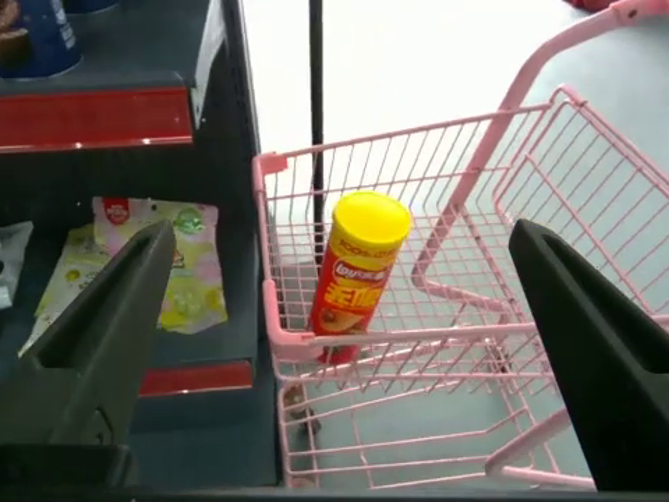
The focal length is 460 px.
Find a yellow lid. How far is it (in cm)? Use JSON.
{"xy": [372, 219], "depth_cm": 39.8}
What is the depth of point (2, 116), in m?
0.337
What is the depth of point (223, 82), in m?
0.646
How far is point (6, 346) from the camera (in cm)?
66.4
